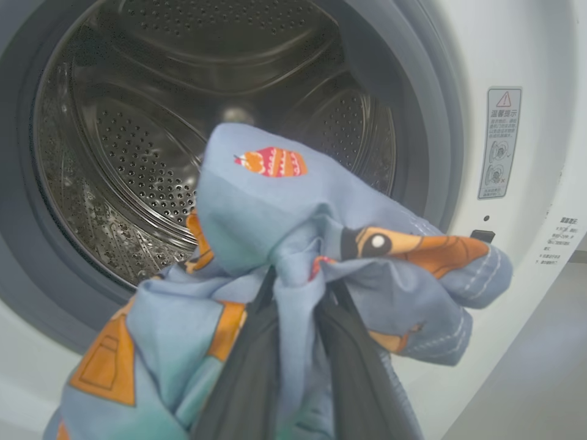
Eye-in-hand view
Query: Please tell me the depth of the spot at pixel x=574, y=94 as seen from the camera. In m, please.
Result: 0.171
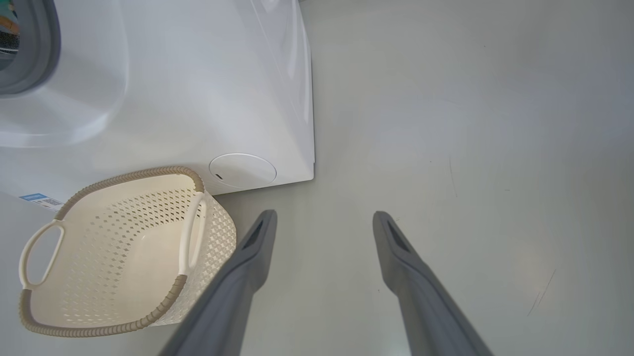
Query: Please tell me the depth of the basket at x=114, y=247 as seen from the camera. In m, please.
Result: 0.443
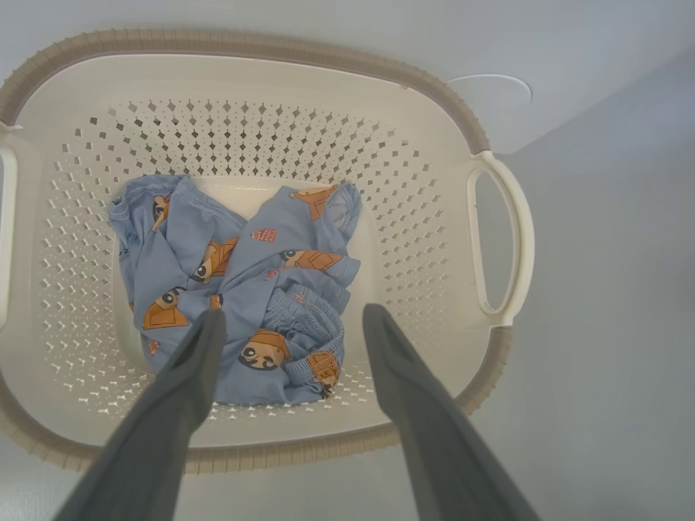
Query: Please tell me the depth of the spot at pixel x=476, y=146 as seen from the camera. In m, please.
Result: 0.246
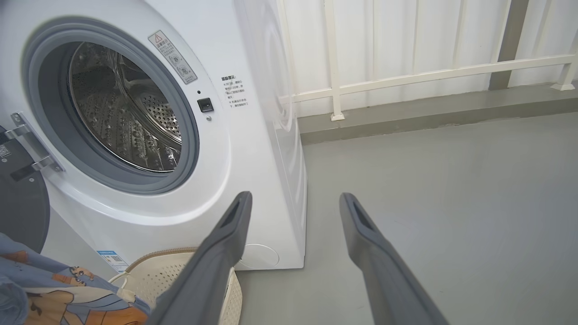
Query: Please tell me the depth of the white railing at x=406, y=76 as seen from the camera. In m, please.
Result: 1.030
